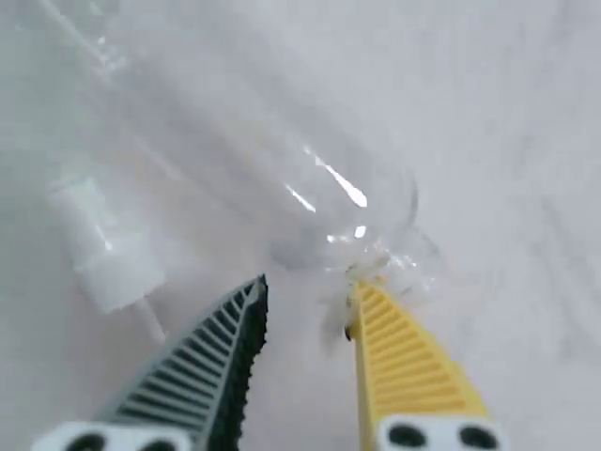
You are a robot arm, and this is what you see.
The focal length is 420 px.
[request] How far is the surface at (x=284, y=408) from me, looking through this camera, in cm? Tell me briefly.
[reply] In camera coordinates, the surface at (x=284, y=408) has a depth of 16 centimetres.
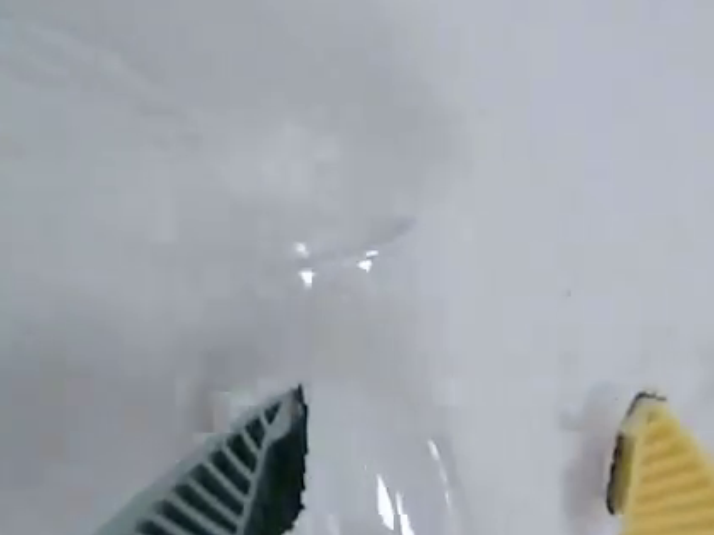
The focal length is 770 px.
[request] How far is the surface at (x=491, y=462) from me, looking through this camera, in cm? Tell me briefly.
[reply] In camera coordinates, the surface at (x=491, y=462) has a depth of 18 centimetres.
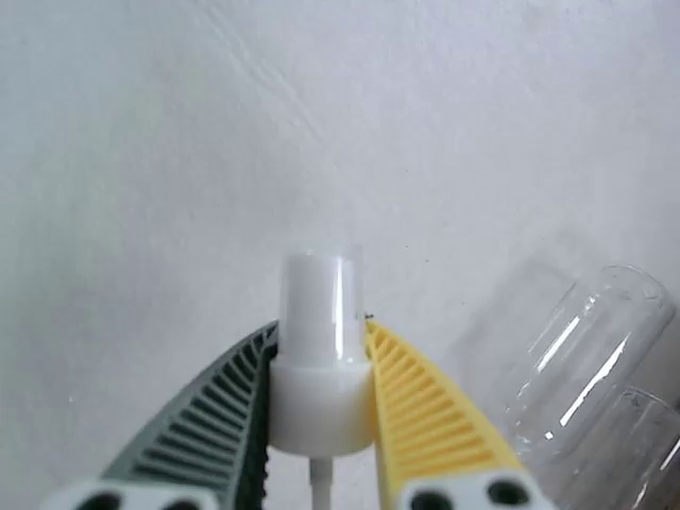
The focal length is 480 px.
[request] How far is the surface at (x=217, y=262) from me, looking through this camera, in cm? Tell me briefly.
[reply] In camera coordinates, the surface at (x=217, y=262) has a depth of 23 centimetres.
